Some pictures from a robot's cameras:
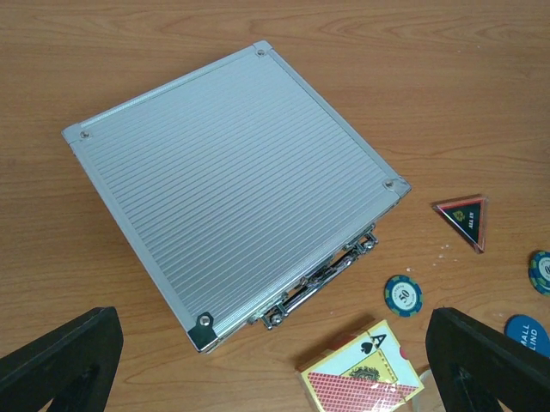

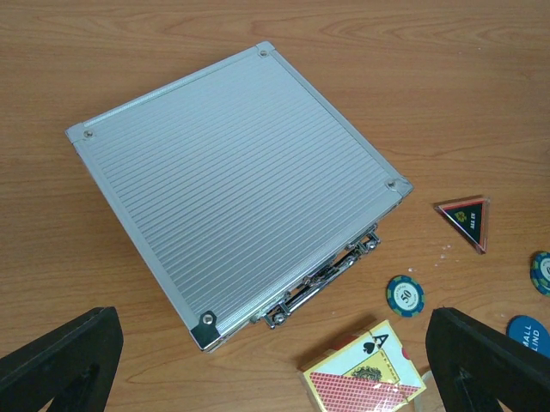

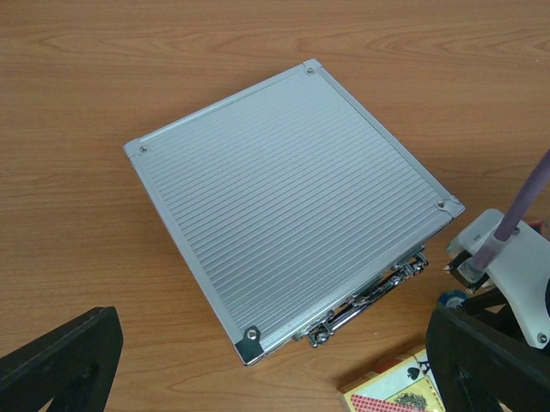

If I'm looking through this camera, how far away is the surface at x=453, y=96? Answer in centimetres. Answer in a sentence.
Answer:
The range from the camera to the surface at x=453, y=96 is 41.3 cm.
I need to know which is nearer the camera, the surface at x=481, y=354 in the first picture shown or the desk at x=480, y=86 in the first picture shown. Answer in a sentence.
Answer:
The surface at x=481, y=354 in the first picture shown and the desk at x=480, y=86 in the first picture shown differ in depth, and the closer of them is the surface at x=481, y=354 in the first picture shown.
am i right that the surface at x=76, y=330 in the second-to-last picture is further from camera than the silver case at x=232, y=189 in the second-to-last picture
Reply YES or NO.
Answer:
NO
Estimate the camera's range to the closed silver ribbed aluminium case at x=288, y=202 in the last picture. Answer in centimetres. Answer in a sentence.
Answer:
In camera coordinates, the closed silver ribbed aluminium case at x=288, y=202 in the last picture has a depth of 25.9 cm.
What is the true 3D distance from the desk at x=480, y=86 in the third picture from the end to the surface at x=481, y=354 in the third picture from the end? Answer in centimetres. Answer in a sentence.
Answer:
Going straight from the desk at x=480, y=86 in the third picture from the end to the surface at x=481, y=354 in the third picture from the end covers 48.4 cm.
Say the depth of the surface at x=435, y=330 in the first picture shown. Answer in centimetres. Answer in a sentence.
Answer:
The photo places the surface at x=435, y=330 in the first picture shown at a depth of 9.1 cm.
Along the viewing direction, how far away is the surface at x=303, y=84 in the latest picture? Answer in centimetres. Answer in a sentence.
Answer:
As far as I can tell, the surface at x=303, y=84 in the latest picture is 31.4 cm from the camera.
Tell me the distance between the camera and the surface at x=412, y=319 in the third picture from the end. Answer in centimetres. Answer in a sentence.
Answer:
The camera is separated from the surface at x=412, y=319 in the third picture from the end by 32.4 cm.
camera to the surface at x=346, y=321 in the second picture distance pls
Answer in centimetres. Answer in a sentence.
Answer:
The surface at x=346, y=321 in the second picture is at a depth of 31.3 cm.
